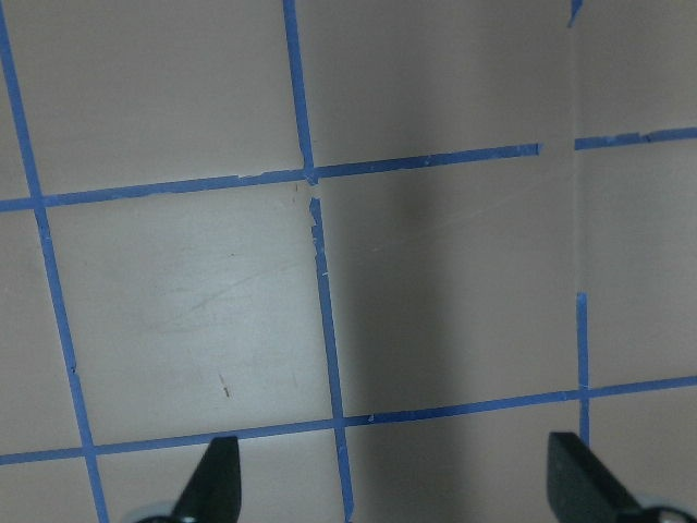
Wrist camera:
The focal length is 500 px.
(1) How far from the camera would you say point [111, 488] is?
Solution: 49.2 cm
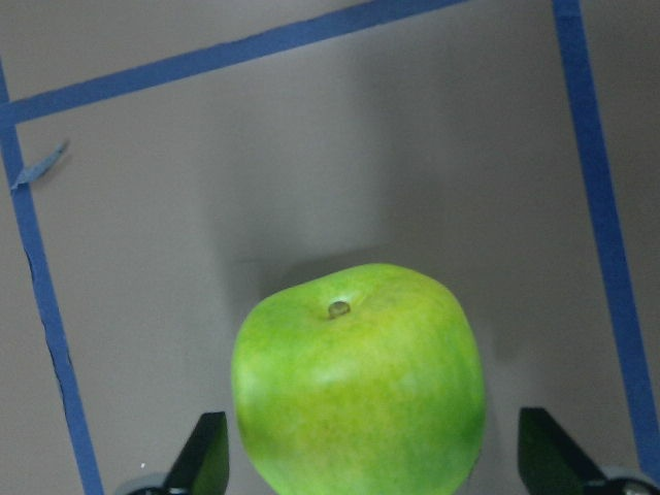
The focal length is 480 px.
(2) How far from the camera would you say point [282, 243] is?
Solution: 19.8 cm
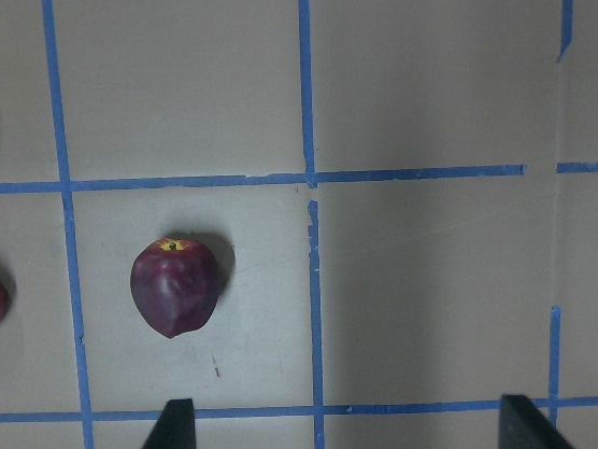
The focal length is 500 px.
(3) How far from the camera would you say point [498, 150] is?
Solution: 47.5 cm
